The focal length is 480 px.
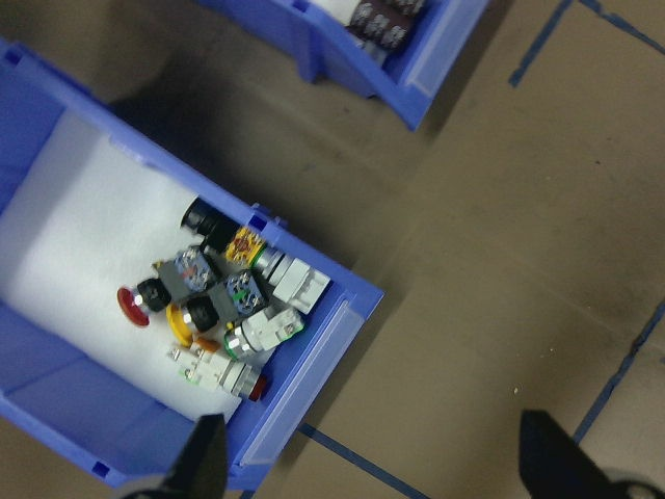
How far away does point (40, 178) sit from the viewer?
0.428 metres

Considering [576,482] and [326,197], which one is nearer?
[576,482]

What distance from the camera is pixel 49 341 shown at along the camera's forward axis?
419mm

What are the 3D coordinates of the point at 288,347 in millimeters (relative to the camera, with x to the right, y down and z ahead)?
(-41, 83, 404)

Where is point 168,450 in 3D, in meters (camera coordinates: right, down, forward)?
(-0.132, 0.158, 0.377)

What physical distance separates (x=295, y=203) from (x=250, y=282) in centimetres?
9.9

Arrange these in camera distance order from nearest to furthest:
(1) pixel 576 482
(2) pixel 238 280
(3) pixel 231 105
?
(1) pixel 576 482 < (2) pixel 238 280 < (3) pixel 231 105

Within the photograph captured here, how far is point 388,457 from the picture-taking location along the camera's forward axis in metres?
0.460

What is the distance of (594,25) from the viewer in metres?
0.445

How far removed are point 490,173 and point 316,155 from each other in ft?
0.539

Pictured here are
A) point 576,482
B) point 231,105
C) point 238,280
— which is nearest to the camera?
point 576,482

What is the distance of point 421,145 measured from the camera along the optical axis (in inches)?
17.67

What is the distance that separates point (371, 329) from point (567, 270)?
0.636 feet

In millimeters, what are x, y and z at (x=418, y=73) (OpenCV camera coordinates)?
(60, -129, 354)

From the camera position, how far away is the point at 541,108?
0.448 meters

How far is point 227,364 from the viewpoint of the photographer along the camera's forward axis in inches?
16.04

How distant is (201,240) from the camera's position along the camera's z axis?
43.2 cm

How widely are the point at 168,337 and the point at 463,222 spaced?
0.292 meters

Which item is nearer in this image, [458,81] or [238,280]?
[238,280]

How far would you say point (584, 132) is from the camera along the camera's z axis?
0.450 meters

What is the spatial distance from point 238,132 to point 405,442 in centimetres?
33.3

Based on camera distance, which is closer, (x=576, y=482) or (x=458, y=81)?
(x=576, y=482)

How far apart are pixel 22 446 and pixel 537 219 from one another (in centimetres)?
52.9
